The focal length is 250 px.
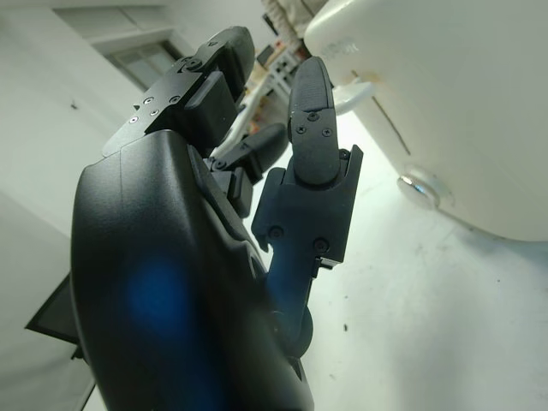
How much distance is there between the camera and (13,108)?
1366mm

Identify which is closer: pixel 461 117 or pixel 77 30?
pixel 461 117

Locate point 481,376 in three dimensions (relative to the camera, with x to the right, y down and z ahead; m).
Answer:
(0.079, 0.066, 0.091)

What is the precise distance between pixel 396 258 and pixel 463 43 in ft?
0.393

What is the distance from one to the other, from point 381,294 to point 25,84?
2.113 m

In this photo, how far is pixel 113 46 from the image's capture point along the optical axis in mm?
2223

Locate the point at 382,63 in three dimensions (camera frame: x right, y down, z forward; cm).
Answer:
(4.2, -4.9, 9.2)

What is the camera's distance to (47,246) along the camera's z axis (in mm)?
1262

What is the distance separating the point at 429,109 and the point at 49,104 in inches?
81.66

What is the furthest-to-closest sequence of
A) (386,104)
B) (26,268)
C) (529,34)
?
(26,268)
(386,104)
(529,34)

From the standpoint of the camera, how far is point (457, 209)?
0.126 meters

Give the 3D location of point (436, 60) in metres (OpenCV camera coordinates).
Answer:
(0.051, -0.042, 0.076)

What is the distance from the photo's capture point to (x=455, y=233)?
137mm

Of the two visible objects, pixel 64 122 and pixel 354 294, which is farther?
pixel 64 122

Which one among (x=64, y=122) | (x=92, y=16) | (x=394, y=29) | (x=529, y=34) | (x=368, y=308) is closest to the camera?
(x=529, y=34)

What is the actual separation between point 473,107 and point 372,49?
0.125ft

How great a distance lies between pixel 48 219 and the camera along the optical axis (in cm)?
130.6

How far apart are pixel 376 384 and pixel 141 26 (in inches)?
127.12

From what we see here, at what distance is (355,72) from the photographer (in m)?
0.108

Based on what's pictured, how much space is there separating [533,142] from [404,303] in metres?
0.093

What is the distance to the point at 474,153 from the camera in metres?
0.093

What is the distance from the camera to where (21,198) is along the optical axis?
1.250m
